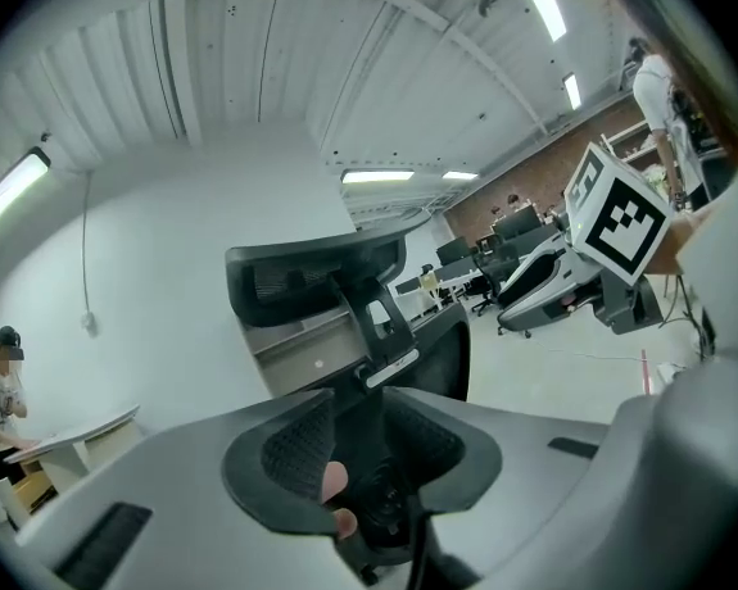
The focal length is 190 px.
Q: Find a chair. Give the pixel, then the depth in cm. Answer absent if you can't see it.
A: (313, 278), 24.9 cm
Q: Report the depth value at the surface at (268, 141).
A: 120.9 cm
